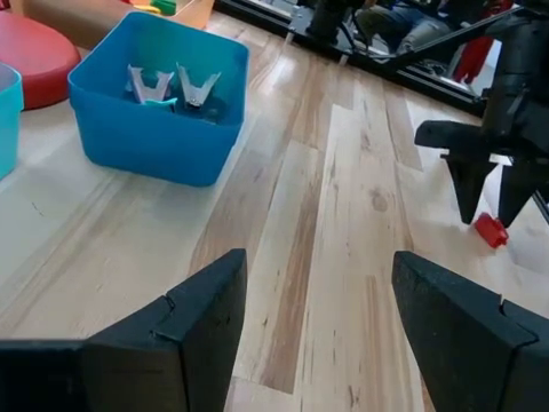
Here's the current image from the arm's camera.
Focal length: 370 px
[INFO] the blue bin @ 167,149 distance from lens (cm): 29
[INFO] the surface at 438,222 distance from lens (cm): 40
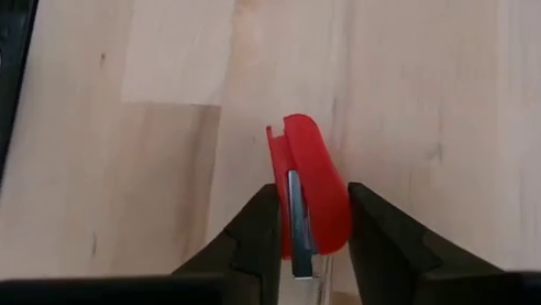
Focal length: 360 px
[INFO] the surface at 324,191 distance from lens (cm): 9
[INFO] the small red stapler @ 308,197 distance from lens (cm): 9
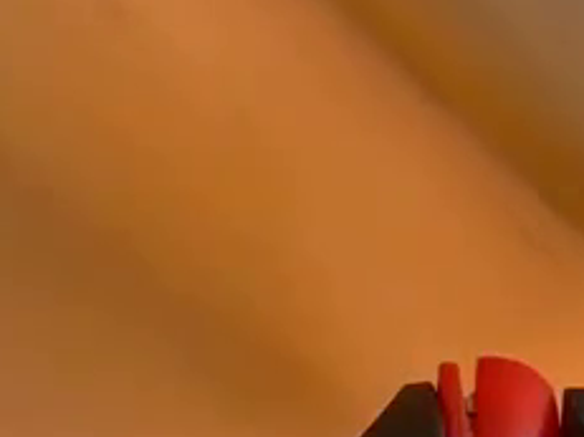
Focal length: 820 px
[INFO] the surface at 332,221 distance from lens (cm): 14
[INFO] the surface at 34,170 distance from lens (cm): 12
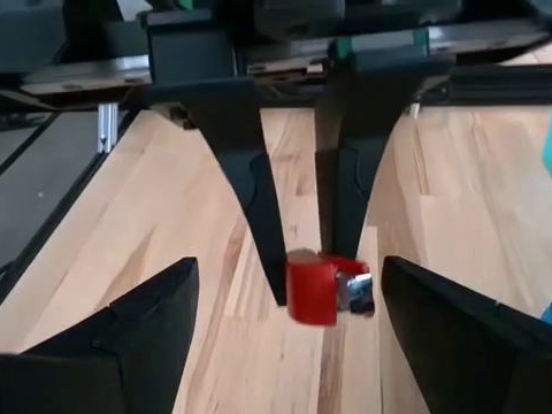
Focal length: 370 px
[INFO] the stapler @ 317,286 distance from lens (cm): 10
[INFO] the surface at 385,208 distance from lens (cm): 40
